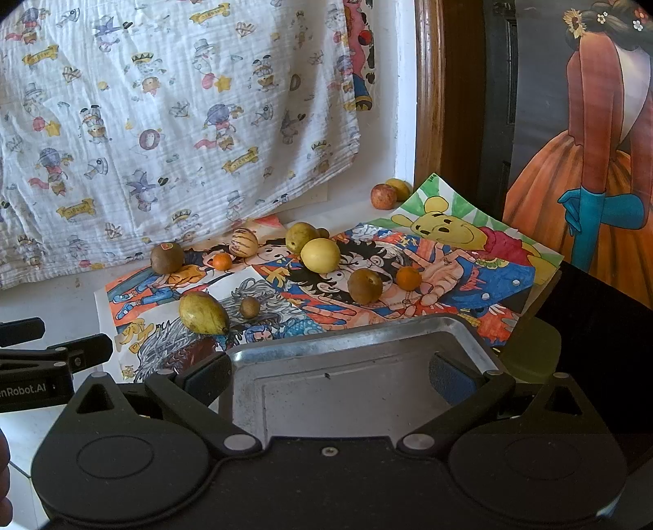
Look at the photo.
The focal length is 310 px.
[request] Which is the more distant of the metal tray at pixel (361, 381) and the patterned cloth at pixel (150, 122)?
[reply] The patterned cloth.
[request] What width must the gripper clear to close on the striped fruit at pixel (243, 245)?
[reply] Approximately 4.9cm.
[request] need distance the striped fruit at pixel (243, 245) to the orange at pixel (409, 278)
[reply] Approximately 28.1cm.
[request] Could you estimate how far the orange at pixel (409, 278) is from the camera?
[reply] Around 43.1cm.
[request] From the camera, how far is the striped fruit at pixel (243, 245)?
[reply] Depth: 51.4cm.
